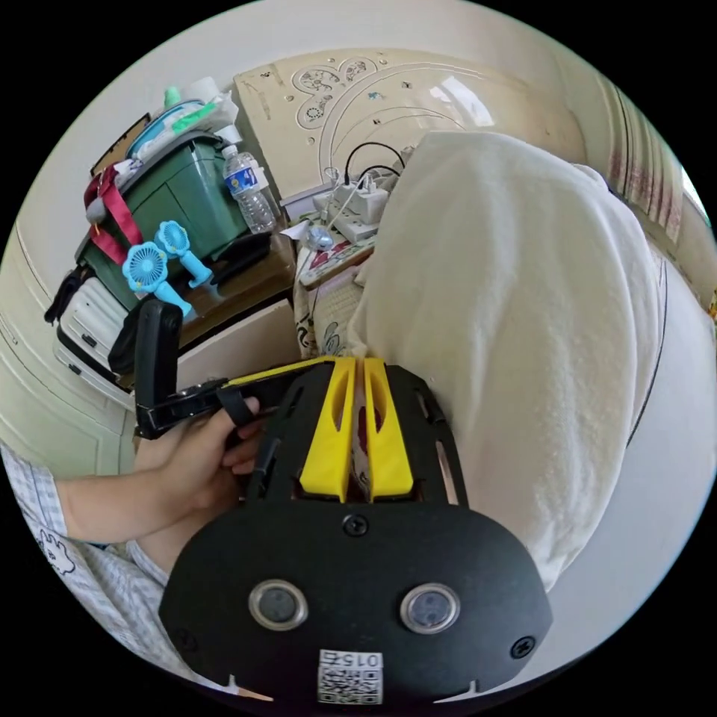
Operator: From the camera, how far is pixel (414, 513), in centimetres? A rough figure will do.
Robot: 5 cm
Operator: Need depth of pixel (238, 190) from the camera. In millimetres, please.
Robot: 539 mm
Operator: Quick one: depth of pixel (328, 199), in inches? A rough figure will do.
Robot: 24 in
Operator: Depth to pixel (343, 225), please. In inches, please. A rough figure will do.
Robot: 21 in
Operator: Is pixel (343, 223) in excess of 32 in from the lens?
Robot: No
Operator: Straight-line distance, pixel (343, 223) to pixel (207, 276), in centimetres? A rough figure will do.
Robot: 53 cm
